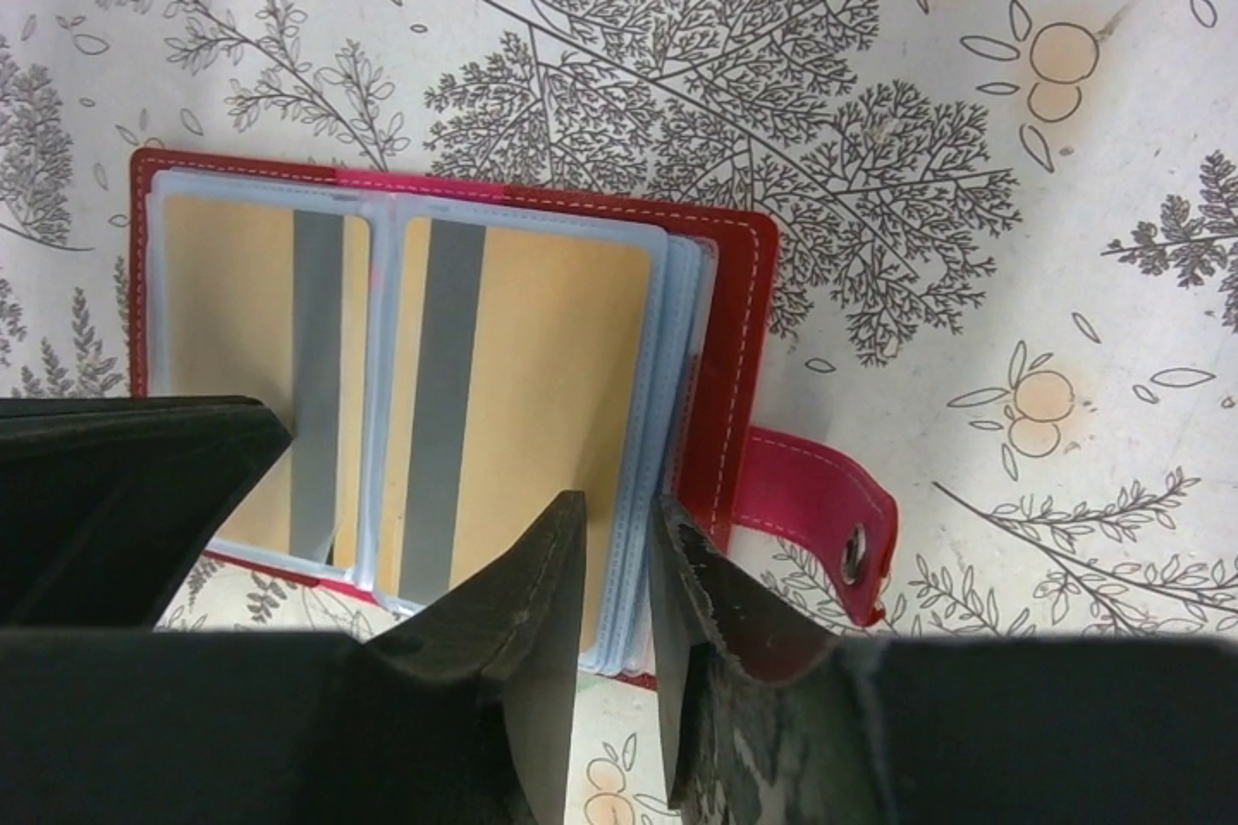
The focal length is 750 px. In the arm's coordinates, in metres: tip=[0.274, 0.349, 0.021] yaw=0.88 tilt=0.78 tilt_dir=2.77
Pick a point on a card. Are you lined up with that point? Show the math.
Card: at (523, 299)
Spot straight below the gripper: (624, 505)
Gap right in the picture: about -0.021 m
Gap up in the picture: about 0.042 m
Picture right, in the arm's axes = (cos(yaw), sin(yaw)) = (cos(0.88), sin(0.88)) = (0.637, 0.771)
Picture up, in the arm's axes = (-sin(yaw), cos(yaw)) = (-0.771, 0.637)
Move = gap right * picture right + gap up * picture up = -0.021 * (0.637, 0.771) + 0.042 * (-0.771, 0.637) = (-0.046, 0.011) m
Target = tip + move = (0.274, 0.349) + (-0.046, 0.011) = (0.228, 0.360) m
Distance to move = sqrt((-0.046)^2 + 0.011^2) = 0.047 m
Lined up (within 0.02 m)? 0.047 >= 0.02, so no
